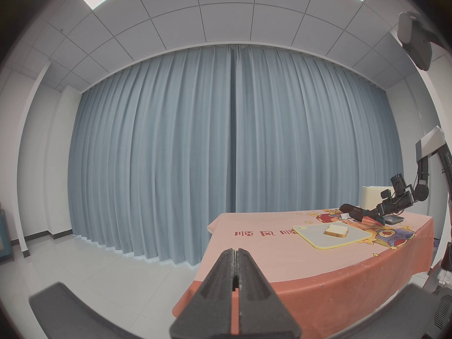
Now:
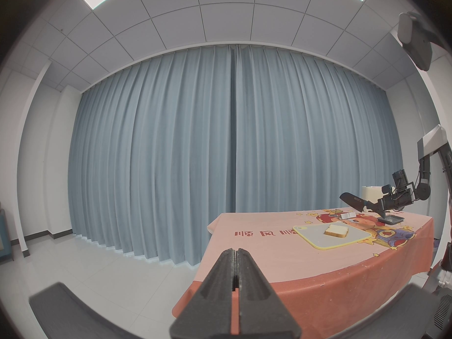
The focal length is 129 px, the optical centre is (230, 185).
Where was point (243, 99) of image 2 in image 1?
[243, 99]
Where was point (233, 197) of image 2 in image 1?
[233, 197]
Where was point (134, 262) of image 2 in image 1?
[134, 262]
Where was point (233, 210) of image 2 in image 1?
[234, 210]
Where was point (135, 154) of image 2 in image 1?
[135, 154]
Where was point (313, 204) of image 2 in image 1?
[313, 204]
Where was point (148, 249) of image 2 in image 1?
[148, 249]
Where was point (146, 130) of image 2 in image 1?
[146, 130]
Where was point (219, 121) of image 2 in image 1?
[219, 121]
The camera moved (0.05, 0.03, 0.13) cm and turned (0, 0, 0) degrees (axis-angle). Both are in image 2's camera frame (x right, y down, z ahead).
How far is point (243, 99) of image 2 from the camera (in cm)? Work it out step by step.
In image 1: (243, 99)
Lens distortion: too large to triangulate
Estimated depth ≈ 120.1 cm
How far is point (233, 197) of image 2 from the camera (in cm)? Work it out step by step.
In image 1: (233, 197)
Lens distortion: small
With the camera's turn undone = (233, 197) rotated by (0, 0, 0) degrees = (233, 197)
Shift in x = 233 - 233 = 0 px, too small to triangulate
Estimated depth ≈ 127.6 cm
